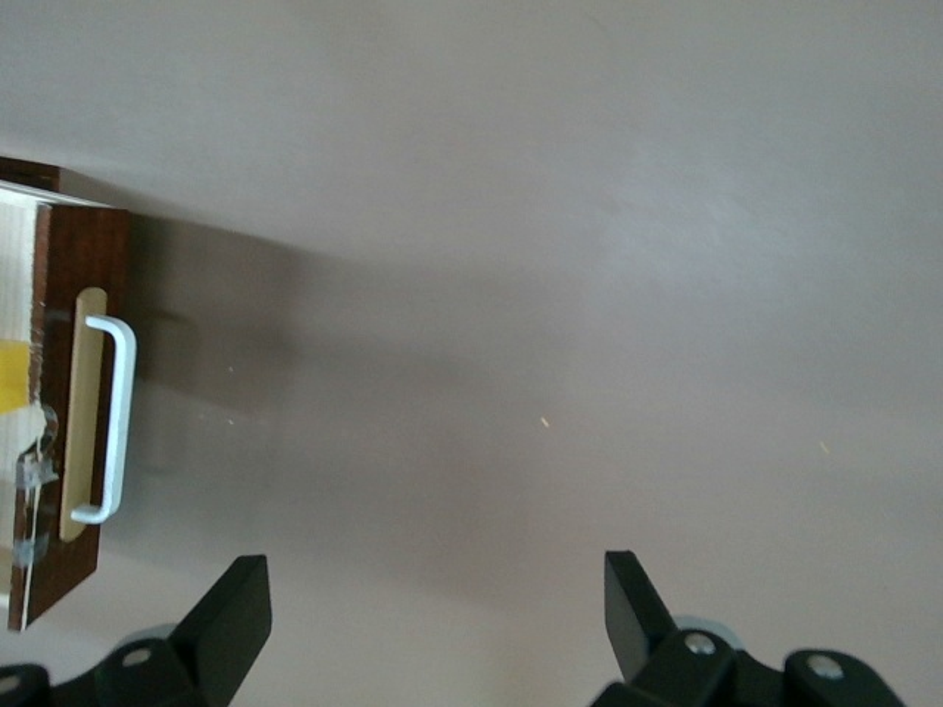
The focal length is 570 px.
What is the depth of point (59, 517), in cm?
43.6
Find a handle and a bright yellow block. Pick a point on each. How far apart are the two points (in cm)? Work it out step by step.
Handle: pixel (86, 514), depth ≈ 44.5 cm
Bright yellow block: pixel (15, 352), depth ≈ 43.2 cm
Gap in the image plane ≈ 13.5 cm
Depth gap = 44.5 - 43.2 = 1.3 cm
Straight-line distance = sqrt(gap in the image plane^2 + depth gap^2) = sqrt(13.5^2 + 1.3^2) = 13.6 cm
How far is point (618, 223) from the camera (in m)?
0.490
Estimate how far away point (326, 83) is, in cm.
50.2
